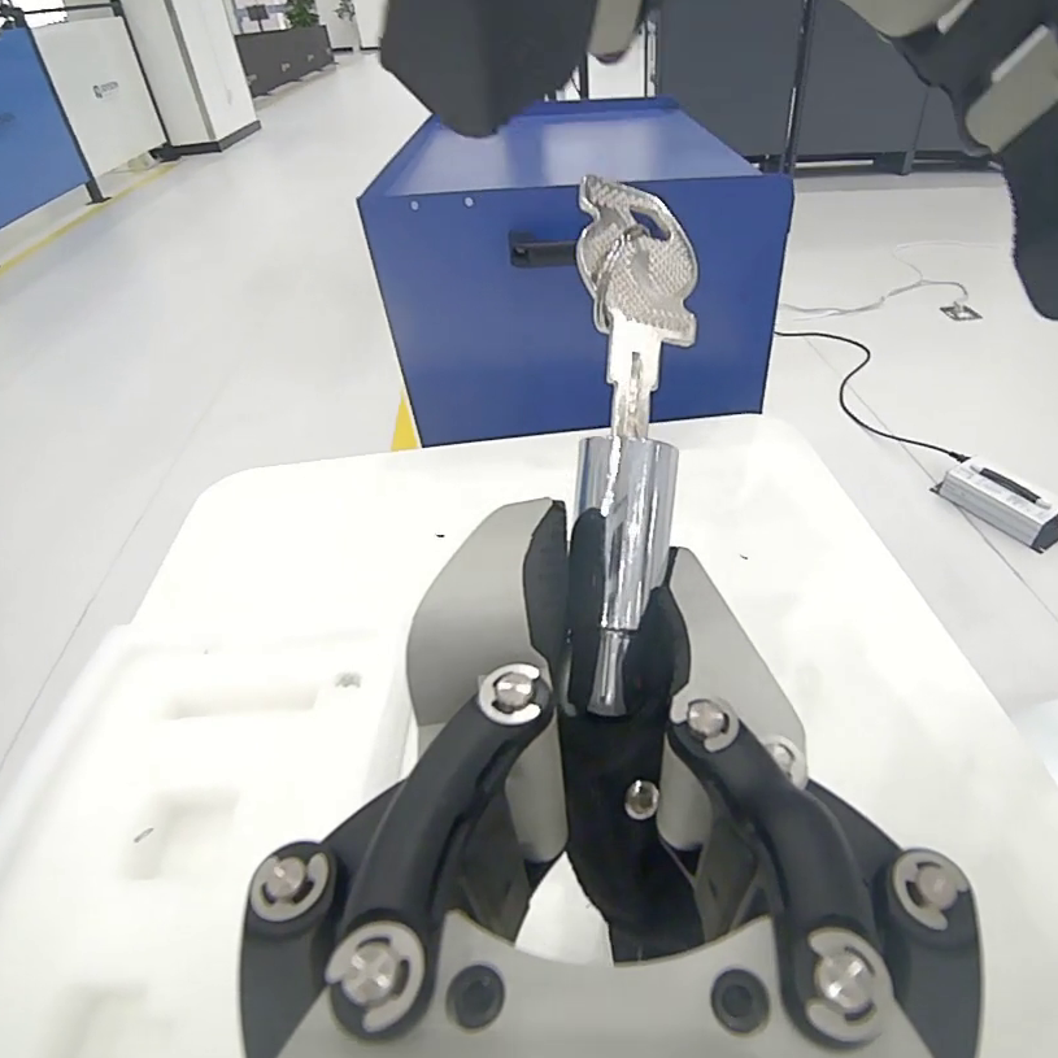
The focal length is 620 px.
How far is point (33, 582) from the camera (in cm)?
135.9
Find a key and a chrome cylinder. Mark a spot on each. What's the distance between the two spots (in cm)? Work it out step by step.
Key: at (632, 314), depth ≈ 12.5 cm
Chrome cylinder: at (627, 477), depth ≈ 11.2 cm
Difference in the image plane ≈ 3.5 cm
Depth difference = 12.5 − 11.2 = 1.3 cm
Total distance = √(difference in the image plane² + depth difference²) = √(3.5² + 1.3²) = 3.7 cm
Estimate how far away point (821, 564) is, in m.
0.49
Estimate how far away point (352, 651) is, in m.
0.40
